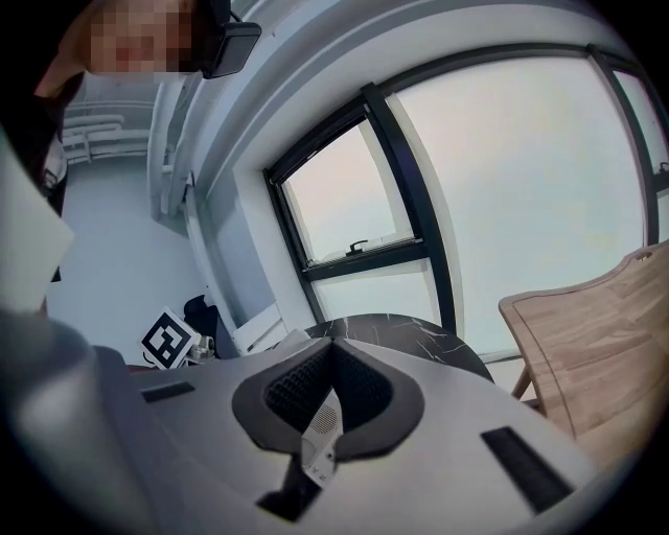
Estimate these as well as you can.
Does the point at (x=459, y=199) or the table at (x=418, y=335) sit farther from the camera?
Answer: the point at (x=459, y=199)
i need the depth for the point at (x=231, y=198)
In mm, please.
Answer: 975 mm
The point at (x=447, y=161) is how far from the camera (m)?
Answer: 0.586 m
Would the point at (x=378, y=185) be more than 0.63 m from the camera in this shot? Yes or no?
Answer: yes
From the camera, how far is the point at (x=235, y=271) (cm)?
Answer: 124.3 cm
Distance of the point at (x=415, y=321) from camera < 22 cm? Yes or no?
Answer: no
